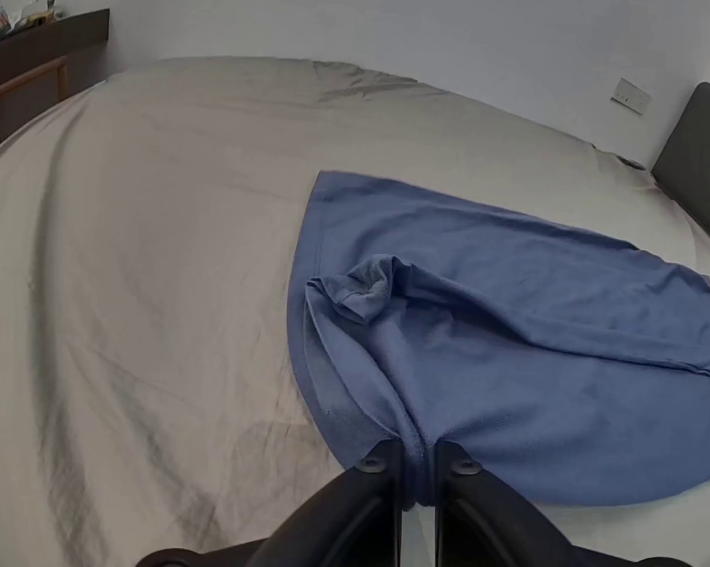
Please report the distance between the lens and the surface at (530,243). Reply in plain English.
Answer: The camera is separated from the surface at (530,243) by 12.7 inches.
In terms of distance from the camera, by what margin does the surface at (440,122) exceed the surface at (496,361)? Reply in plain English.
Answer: Seen from the camera, the surface at (440,122) lies further off than the surface at (496,361) by about 16.9 inches.
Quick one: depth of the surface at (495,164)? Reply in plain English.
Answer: From the viewpoint of this photo, the surface at (495,164) is 20.0 inches away.
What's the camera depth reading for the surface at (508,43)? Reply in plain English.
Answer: From where the picture was taken, the surface at (508,43) is about 32.1 inches away.
